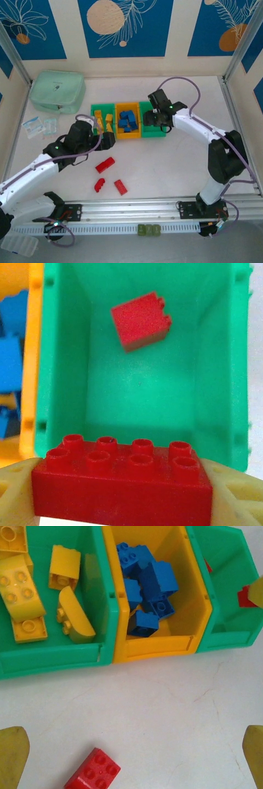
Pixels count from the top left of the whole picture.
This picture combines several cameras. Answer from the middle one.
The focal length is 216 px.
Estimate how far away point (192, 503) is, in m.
0.07
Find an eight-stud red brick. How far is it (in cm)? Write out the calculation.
Pixel: (121, 479)
Opposite edges: (31, 477), (211, 486)
Size in the image = √((211 - 31)² + (486 - 477)²) = 180 px
Real size ≈ 6.2 cm
Distance from the camera = focal length × real size / size in the image = 216 × 6.2 / 180 = 7.4 cm
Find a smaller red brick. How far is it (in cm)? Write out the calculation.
Pixel: (139, 319)
Opposite edges: (117, 331), (163, 313)
Size in the image = √((163 - 117)² + (331 - 313)²) = 49 px
Real size ≈ 3.9 cm
Distance from the camera = focal length × real size / size in the image = 216 × 3.9 / 49 = 17.2 cm
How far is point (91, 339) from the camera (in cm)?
20.5
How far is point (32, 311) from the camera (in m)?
0.13
